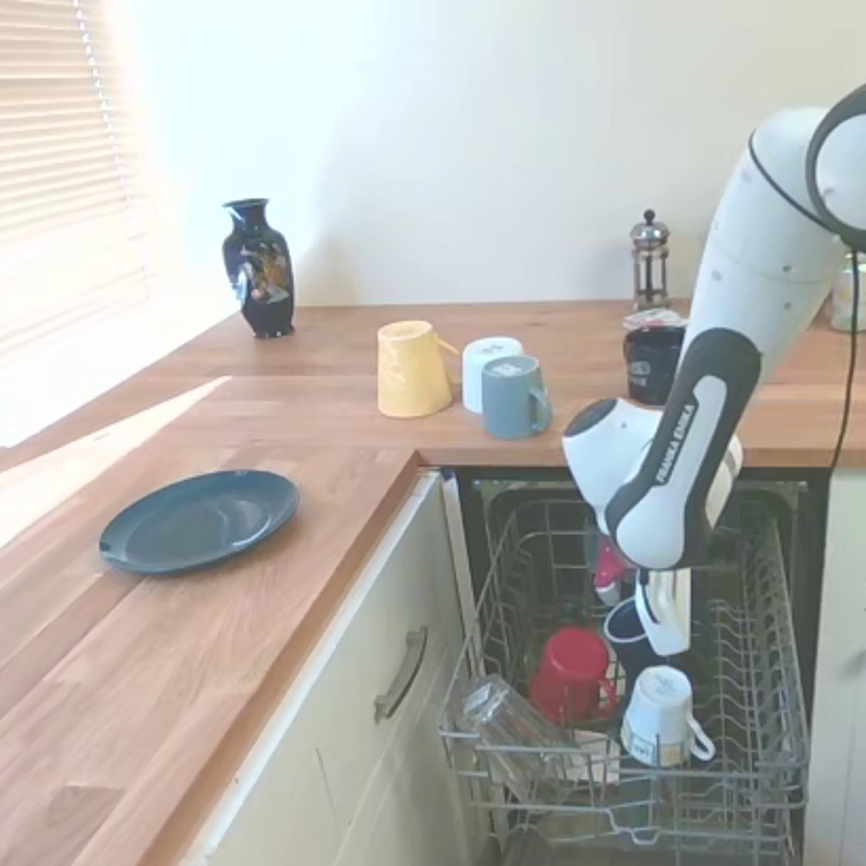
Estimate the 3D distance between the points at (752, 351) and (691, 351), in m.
0.050
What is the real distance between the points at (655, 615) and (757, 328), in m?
0.340
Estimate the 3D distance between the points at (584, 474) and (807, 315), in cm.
29.0
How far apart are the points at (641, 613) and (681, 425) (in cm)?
25.4
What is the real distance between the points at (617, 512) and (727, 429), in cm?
13.8
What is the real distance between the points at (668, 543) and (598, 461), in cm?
13.4
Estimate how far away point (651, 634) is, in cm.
87.1
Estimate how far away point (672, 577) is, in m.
0.928
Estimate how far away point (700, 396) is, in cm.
69.4
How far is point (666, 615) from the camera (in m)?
0.861
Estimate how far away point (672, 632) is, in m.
0.865
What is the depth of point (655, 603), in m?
0.862
